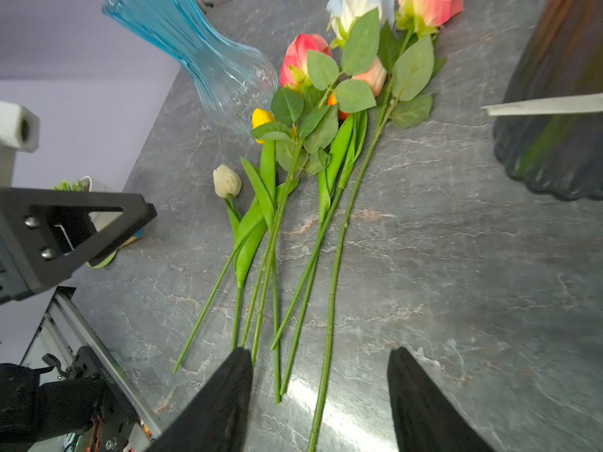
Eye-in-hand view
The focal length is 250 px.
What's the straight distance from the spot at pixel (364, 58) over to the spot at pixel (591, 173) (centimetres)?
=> Around 21 centimetres, point to point.
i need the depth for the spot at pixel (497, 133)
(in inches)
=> Roughly 7 inches from the viewpoint.
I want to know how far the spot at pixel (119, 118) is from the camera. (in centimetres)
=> The spot at pixel (119, 118) sits about 60 centimetres away.
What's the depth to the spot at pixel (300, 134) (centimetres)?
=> That's 30 centimetres.
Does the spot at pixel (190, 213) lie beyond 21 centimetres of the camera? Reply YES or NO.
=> YES
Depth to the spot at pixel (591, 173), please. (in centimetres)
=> Its depth is about 15 centimetres.
